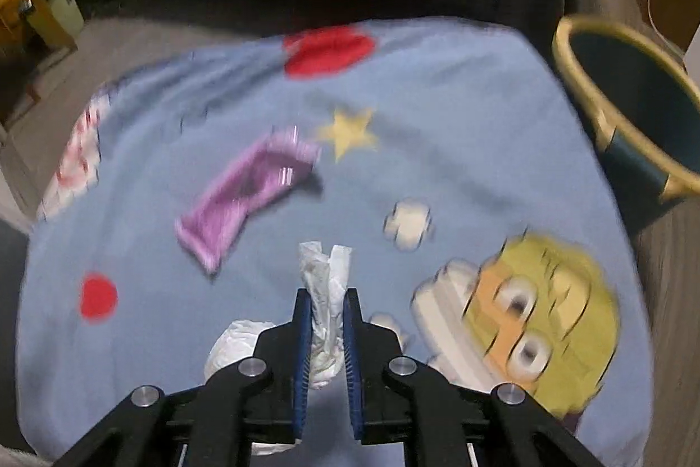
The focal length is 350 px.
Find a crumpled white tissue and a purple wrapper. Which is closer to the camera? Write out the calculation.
Crumpled white tissue: pixel (325, 283), depth: about 11.8 cm
Purple wrapper: pixel (248, 187), depth: about 23.6 cm
Comparison: 11.8 < 23.6
Answer: crumpled white tissue
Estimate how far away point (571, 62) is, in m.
0.238
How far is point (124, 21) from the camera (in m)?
0.944
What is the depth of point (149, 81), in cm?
31.0
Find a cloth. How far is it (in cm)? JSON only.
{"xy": [218, 87], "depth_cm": 30.0}
